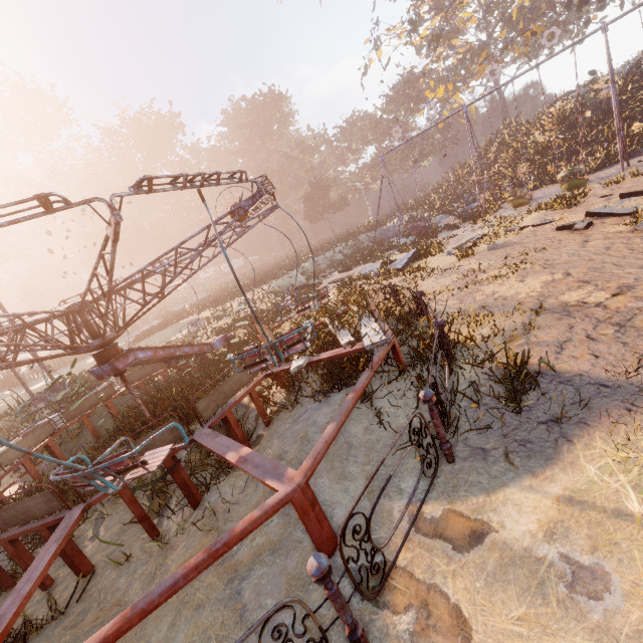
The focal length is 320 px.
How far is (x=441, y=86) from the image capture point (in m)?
29.3

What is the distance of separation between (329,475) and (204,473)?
251 cm

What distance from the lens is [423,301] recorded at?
22.6 ft

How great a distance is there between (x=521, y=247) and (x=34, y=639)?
45.8 ft

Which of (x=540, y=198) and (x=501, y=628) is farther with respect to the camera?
(x=540, y=198)

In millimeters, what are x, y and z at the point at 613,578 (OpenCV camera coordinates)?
(2073, 1823, 2283)

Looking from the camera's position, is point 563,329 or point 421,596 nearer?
point 421,596

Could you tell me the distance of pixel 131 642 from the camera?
3.56 meters

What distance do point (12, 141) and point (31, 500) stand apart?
235ft

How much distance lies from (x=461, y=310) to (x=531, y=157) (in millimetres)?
20998

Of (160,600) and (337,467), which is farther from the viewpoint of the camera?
(337,467)

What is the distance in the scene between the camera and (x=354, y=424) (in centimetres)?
498

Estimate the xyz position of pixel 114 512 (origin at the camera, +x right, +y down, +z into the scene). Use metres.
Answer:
(-4.00, 3.69, 6.20)

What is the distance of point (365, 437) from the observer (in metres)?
4.66

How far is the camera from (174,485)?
5840 mm

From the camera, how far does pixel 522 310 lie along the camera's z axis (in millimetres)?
5797

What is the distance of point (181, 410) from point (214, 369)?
264 cm

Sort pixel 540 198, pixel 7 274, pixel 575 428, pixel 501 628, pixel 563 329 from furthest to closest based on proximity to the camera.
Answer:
pixel 7 274 > pixel 540 198 > pixel 563 329 > pixel 575 428 > pixel 501 628

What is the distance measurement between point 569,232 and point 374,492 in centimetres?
1069

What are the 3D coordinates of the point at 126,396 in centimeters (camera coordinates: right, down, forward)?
(-723, 277, 1190)

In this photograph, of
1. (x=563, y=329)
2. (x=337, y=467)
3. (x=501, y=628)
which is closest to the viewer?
(x=501, y=628)

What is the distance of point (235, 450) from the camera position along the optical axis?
418 centimetres

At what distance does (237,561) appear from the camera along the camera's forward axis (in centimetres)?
375
